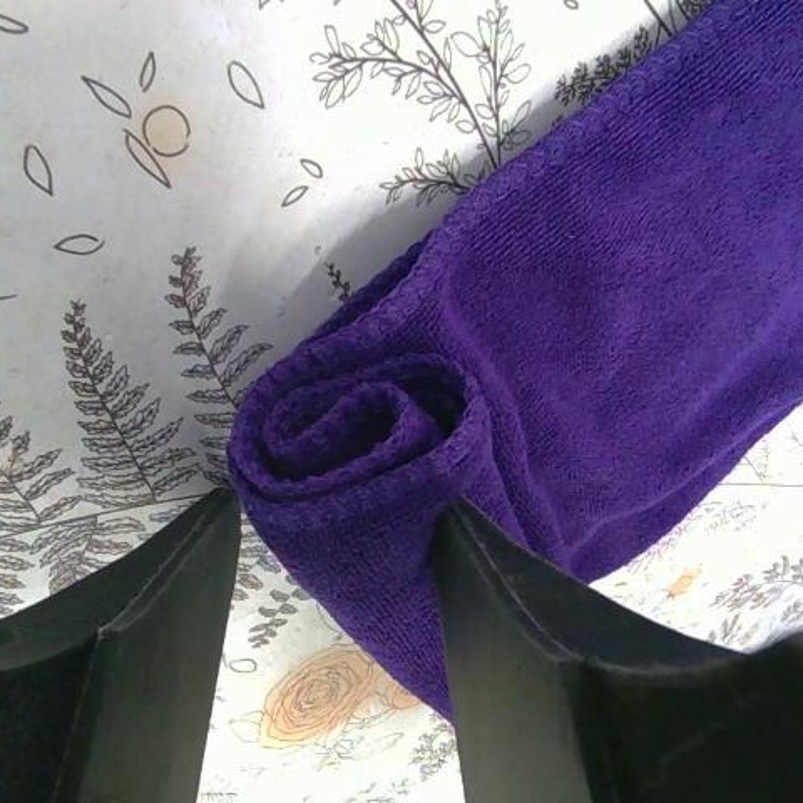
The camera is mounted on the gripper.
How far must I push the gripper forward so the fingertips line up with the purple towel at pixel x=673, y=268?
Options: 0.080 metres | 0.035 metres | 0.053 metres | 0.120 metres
0.053 metres

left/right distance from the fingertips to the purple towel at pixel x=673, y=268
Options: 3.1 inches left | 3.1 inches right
3.1 inches right

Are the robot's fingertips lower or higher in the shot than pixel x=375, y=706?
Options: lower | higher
higher

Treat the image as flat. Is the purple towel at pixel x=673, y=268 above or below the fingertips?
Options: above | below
above

